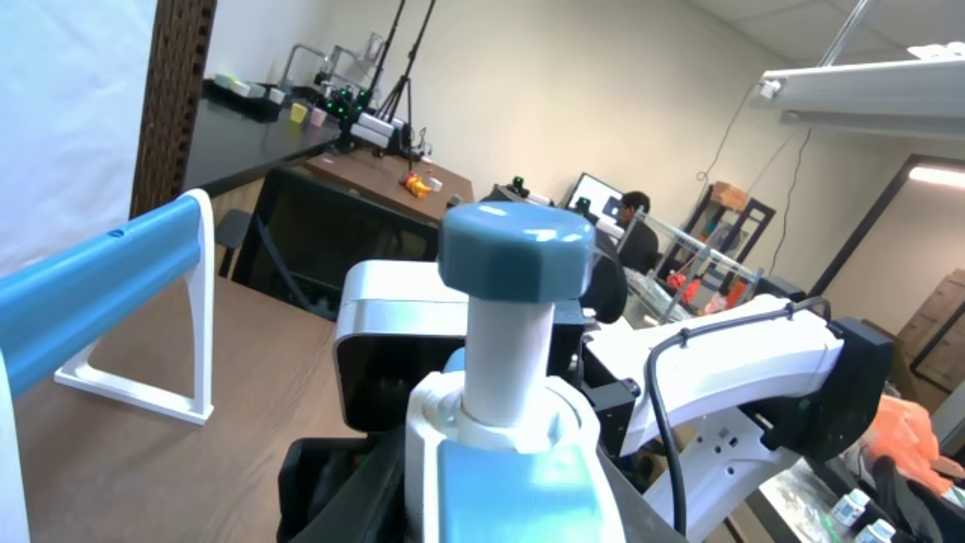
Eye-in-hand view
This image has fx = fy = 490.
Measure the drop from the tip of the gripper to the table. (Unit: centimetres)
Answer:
Around 40.7cm.
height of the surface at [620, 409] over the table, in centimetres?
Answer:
Around 35.9cm.
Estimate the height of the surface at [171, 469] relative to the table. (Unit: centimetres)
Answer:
Around 0.0cm.
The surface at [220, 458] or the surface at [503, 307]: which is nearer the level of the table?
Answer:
The surface at [220, 458].
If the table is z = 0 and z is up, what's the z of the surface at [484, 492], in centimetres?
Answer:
Around 42.2cm.
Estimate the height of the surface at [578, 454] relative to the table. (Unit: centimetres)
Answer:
Around 43.0cm.
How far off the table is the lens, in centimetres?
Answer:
Around 46.3cm.
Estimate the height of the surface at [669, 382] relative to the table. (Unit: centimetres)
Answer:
Around 37.5cm.
